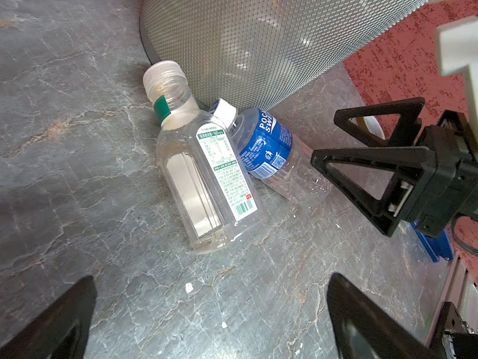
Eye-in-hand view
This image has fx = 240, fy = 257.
What's the left-right, up-down, front-back correction to get the jaws on the white label at column 217, row 148 in m?
0.007 metres right, then 0.004 metres up, then 0.114 metres forward.
Checking alignment with the blue-labelled bottle at column 275, row 157: does the arm go left or right?
Right.
How much does the wrist need to advance for the fingertips to be even with the blue-labelled bottle at column 275, row 157 in m?
0.154 metres.
